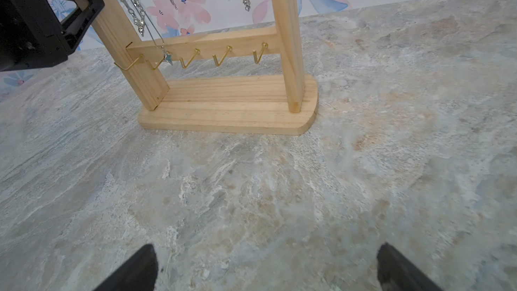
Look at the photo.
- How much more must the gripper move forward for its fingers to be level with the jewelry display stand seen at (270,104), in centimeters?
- 21.1 centimetres
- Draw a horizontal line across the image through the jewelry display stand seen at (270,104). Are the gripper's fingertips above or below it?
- below
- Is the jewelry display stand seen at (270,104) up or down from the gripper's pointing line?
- down
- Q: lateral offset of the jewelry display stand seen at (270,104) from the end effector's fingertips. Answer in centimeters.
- 0.3 centimetres to the left
